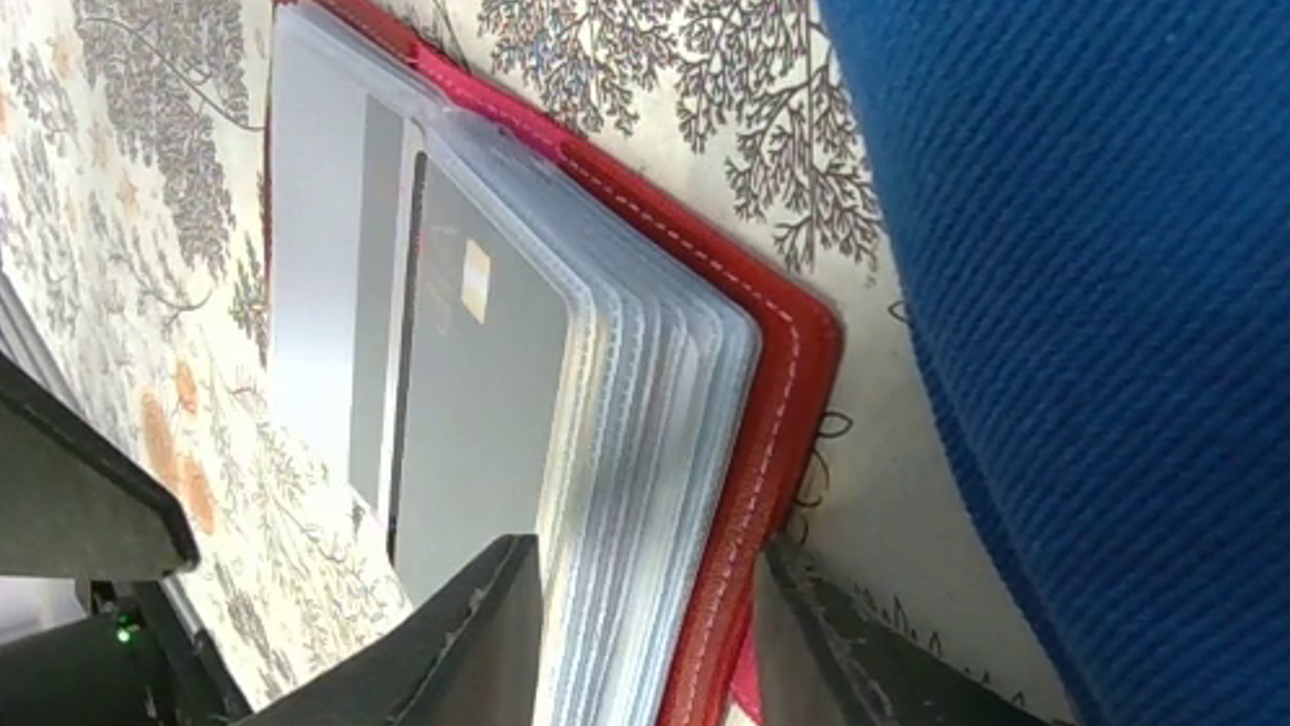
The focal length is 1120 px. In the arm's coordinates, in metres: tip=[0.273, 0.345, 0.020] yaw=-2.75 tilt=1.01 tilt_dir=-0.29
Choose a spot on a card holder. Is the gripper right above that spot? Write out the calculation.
Card holder: at (796, 395)
Going straight down, the gripper lands at: (687, 543)
Offset right in the image ≈ 0.015 m
Offset up in the image ≈ 0.024 m
Image right, in the arm's axes = (cos(yaw), sin(yaw)) = (cos(-2.75), sin(-2.75)) = (-0.924, -0.382)
Image up, in the arm's axes = (-sin(yaw), cos(yaw)) = (0.382, -0.924)
Move = offset right × image right + offset up × image up = 0.015 × (-0.924, -0.382) + 0.024 × (0.382, -0.924) = (-0.005, -0.028) m
New position = tip + move = (0.273, 0.345) + (-0.005, -0.028) = (0.268, 0.317) m
Length of the move = √((-0.005)² + (-0.028)²) = 0.028 m
Lined up (within 0.02 m)? 0.028 ≥ 0.02, so no
